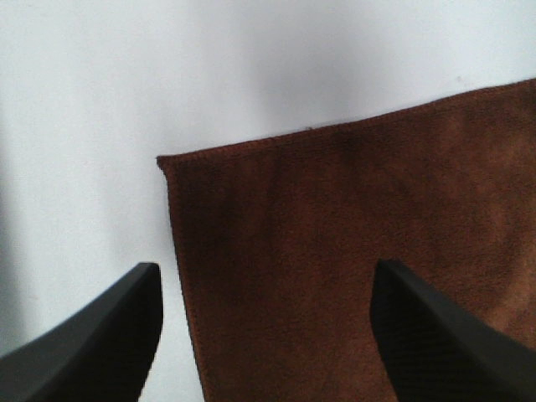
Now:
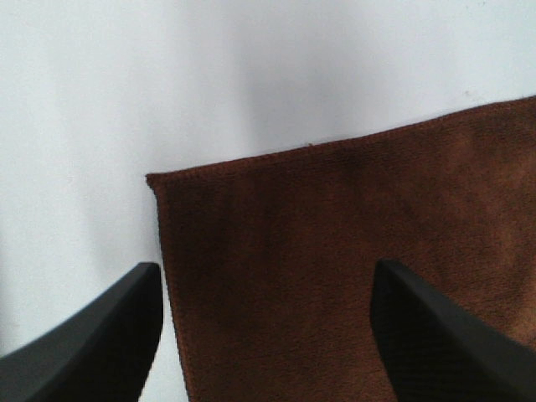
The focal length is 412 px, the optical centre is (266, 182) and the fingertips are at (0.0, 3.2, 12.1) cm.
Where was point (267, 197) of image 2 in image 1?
[270, 177]
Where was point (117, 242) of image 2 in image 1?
[130, 220]
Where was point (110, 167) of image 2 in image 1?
[124, 150]
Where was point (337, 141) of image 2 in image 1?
[336, 124]
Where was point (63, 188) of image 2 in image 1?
[79, 170]
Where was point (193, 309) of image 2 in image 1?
[201, 283]
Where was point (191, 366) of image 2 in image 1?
[199, 336]
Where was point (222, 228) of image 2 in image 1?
[228, 207]
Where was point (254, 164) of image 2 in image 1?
[257, 147]
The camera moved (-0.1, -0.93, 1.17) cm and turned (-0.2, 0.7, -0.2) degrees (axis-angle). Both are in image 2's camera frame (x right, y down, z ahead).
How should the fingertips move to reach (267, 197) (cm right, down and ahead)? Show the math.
Match in image 1: (270, 177)
Lens distortion: small
Corrected for the turn = (270, 177) rotated by (0.2, -0.7, 0.2) degrees = (265, 176)
Parallax in y = 176 - 197 = -21 px
Pixels from centre = 176 - 182 = -6 px
Depth = (focal length · move down - pixels from centre · move ahead) / parallax = (412 · (-0.93) - (-6) · 1.17) / (-21) = (-383.16 - (-7.02)) / (-21) = -376.14 / (-21) = 17.9 cm
Right of the camera = (x - centre x) · depth / focal length = (267 - 266) · 17.9 / 412 = 0.0 cm
Down from the camera = (y - centre y) · depth / focal length = (197 - 182) · 17.9 / 412 = 0.7 cm
From the fingertips = (right, down, depth) - fingertips = (0.0, 0.7, 17.9) - (0.0, 3.2, 12.1) = (0.0, -2.5, 5.8) cm
If I closed now, would that point be between the fingertips? no
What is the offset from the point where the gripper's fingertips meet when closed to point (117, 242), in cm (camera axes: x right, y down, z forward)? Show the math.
Match in image 1: (130, 220)
Lens distortion: small
Corrected for the turn = (130, 220) rotated by (0.2, -0.7, 0.2) degrees = (124, 218)
Parallax in y = 218 - 242 = -24 px
Pixels from centre = 218 - 182 = 36 px
Depth = (focal length · move down - pixels from centre · move ahead) / parallax = (412 · (-0.93) - 36 · 1.17) / (-24) = (-383.16 - 42.12) / (-24) = -425.28 / (-24) = 17.7 cm
Right of the camera = (x - centre x) · depth / focal length = (117 - 266) · 17.7 / 412 = -6.4 cm
Down from the camera = (y - centre y) · depth / focal length = (242 - 182) · 17.7 / 412 = 2.6 cm
From the fingertips = (right, down, depth) - fingertips = (-6.4, 2.6, 17.7) - (0.0, 3.2, 12.1) = (-6.4, -0.6, 5.6) cm
If I closed now, would that point be between the fingertips? no
